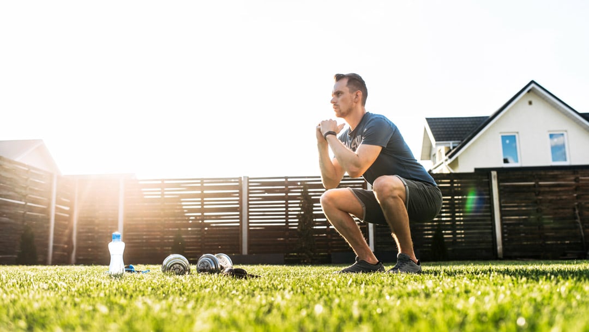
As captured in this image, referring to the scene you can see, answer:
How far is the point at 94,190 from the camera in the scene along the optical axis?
10750 mm

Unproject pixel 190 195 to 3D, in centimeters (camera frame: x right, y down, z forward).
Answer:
(-230, 65, 1049)

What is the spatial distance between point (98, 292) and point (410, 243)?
2.26m

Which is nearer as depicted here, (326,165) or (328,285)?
(328,285)

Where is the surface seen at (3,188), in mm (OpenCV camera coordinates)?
(-5038, 392, 8266)

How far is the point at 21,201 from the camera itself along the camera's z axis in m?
8.88

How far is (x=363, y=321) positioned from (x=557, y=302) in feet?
2.25

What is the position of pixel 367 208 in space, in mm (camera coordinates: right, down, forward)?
(584, 339, 3828)

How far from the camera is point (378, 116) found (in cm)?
365

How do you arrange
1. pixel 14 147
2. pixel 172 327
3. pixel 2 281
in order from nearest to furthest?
pixel 172 327
pixel 2 281
pixel 14 147

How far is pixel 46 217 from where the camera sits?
9.82m

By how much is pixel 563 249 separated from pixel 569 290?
31.5ft

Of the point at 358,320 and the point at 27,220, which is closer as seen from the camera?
the point at 358,320

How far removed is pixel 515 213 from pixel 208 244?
6.63m

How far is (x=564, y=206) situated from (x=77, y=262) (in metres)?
10.7

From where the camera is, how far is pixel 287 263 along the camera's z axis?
9.97 meters

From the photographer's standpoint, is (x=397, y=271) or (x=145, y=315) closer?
(x=145, y=315)

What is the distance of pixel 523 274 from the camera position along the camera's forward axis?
2746 mm

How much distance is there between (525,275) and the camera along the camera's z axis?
2.69 metres

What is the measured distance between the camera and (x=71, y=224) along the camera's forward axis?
34.9ft

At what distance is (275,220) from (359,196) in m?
6.54

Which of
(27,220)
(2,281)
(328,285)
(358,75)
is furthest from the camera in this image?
(27,220)

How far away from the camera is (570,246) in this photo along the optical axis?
10.2 meters
